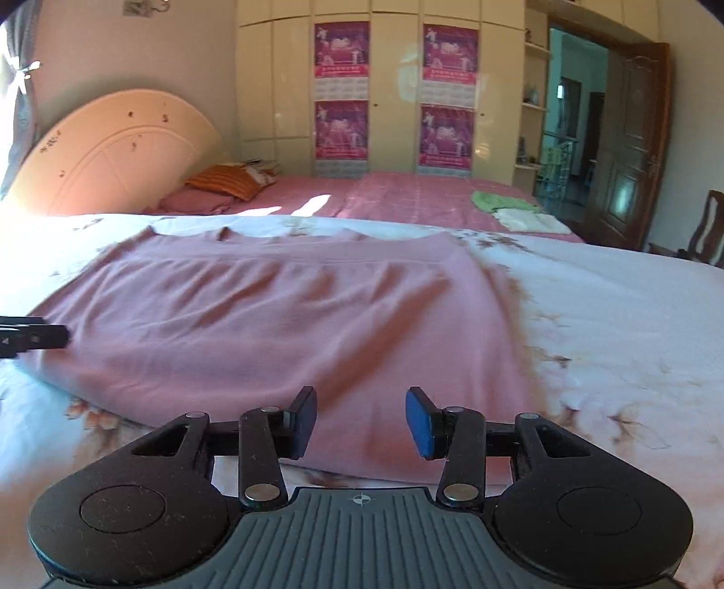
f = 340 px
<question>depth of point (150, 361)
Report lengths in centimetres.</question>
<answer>22.3 centimeters.</answer>
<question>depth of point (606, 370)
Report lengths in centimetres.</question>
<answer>21.7 centimeters.</answer>
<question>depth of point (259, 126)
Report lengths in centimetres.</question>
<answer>216.3 centimeters.</answer>
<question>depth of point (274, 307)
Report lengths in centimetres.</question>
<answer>26.9 centimeters.</answer>
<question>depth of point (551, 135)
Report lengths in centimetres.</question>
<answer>328.2 centimeters.</answer>
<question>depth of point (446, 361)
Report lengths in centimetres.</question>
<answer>22.8 centimeters.</answer>
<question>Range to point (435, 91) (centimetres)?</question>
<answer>192.2 centimeters.</answer>
